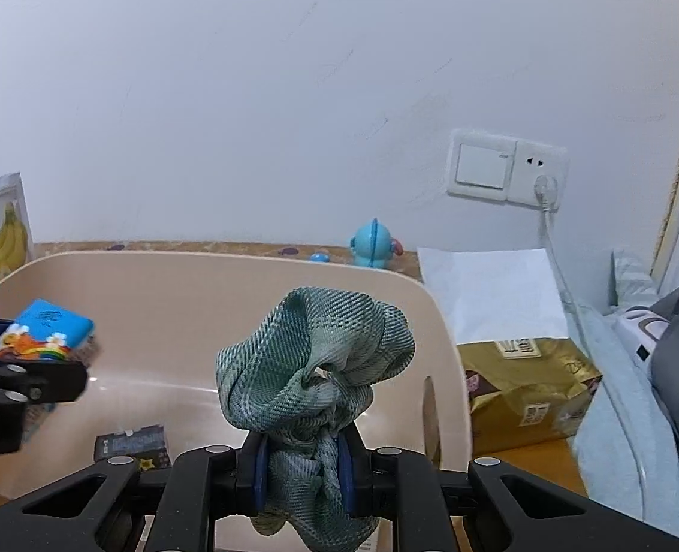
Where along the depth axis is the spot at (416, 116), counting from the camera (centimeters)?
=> about 54.2 centimeters
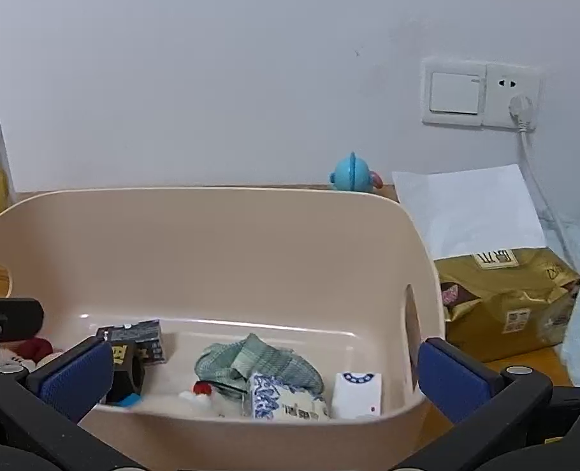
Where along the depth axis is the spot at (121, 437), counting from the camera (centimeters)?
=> about 16.3 centimeters
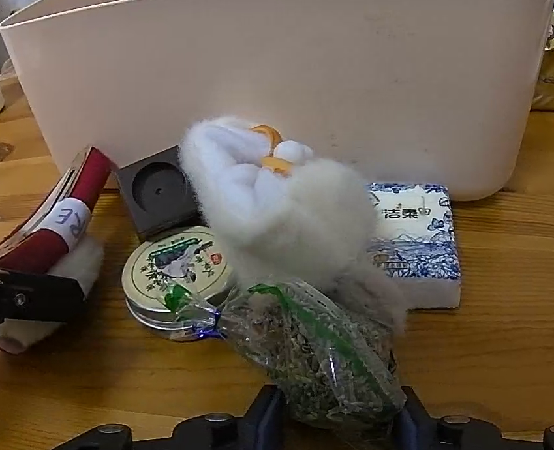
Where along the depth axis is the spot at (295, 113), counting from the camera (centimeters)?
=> about 21.4 centimeters
